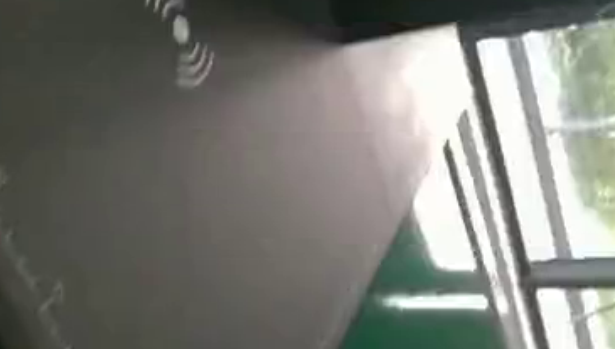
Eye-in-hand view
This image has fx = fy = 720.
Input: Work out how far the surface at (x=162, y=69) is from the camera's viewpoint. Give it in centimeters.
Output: 32.5 centimeters
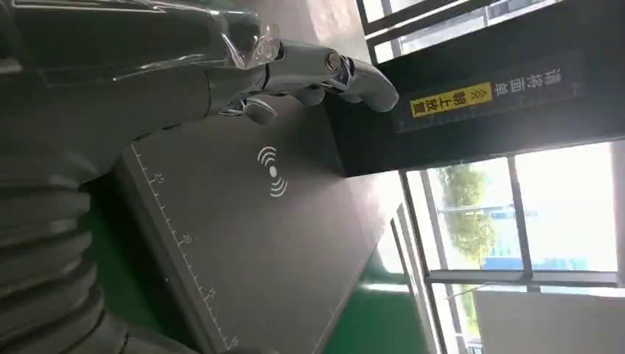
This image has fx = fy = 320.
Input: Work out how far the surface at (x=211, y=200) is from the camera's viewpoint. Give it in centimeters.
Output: 26.0 centimeters
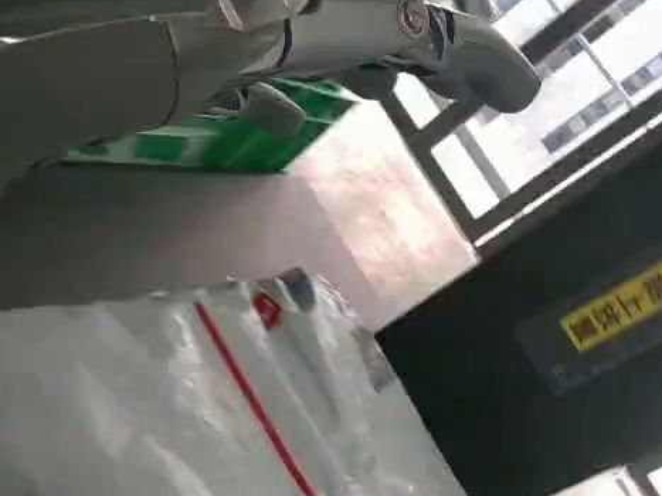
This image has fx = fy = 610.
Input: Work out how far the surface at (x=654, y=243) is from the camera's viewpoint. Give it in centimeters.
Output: 30.7 centimeters
